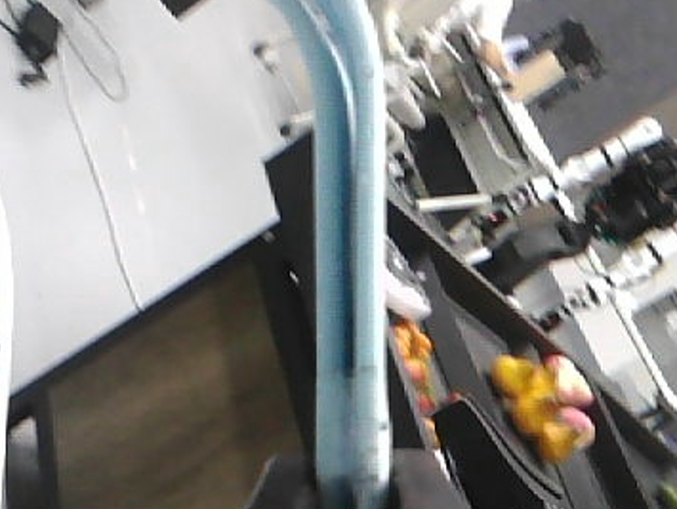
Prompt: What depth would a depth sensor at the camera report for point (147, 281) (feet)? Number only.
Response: 7.9

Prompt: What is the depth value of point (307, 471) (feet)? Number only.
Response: 0.4

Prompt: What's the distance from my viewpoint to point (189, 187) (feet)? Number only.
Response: 9.7

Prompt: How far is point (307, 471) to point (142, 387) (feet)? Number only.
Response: 4.6

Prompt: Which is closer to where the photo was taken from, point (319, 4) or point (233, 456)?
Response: point (319, 4)

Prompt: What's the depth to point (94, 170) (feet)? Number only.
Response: 8.0

